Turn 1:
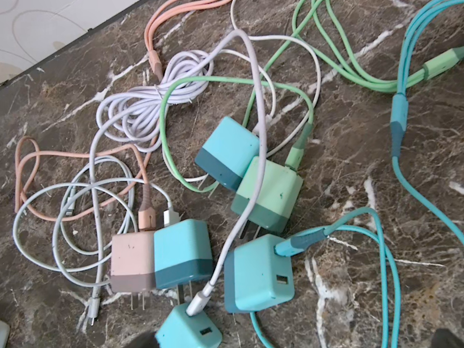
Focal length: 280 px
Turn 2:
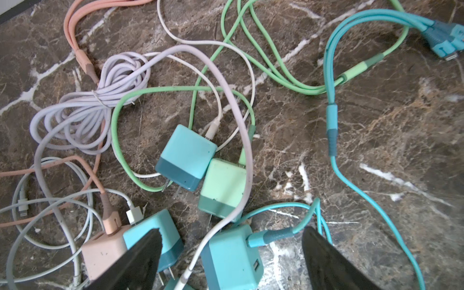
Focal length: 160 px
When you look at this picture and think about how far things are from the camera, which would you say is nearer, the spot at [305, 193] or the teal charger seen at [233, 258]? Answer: The teal charger seen at [233, 258], by the look of it.
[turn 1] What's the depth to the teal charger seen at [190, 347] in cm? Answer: That's 20.4 cm.
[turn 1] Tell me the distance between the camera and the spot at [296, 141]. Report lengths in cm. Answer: Close to 21.1 cm.
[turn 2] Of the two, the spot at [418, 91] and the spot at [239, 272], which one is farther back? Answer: I think the spot at [418, 91].
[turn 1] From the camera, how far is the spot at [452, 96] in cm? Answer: 17.2 cm.
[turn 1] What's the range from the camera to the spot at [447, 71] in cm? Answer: The depth is 17.8 cm.
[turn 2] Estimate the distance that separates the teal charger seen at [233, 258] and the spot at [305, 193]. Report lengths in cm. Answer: Best guess: 8.8 cm.
